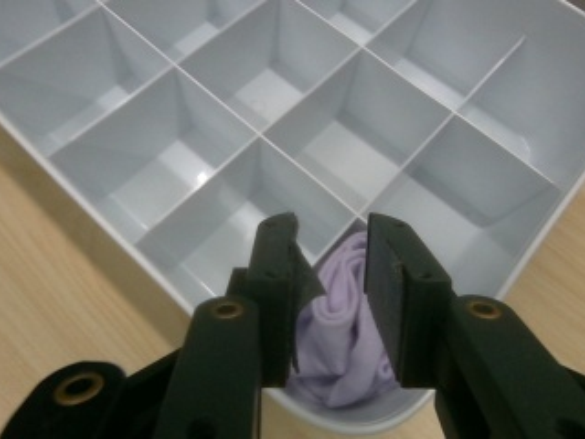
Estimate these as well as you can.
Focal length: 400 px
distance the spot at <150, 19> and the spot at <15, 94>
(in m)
0.093
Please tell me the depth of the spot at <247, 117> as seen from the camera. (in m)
0.258
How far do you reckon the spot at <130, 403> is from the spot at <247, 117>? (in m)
0.219
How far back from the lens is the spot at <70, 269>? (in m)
0.220
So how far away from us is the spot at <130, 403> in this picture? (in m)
0.061
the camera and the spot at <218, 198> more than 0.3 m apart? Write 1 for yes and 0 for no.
0
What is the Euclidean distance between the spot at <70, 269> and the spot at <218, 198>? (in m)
0.095
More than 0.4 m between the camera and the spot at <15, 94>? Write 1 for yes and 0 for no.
0
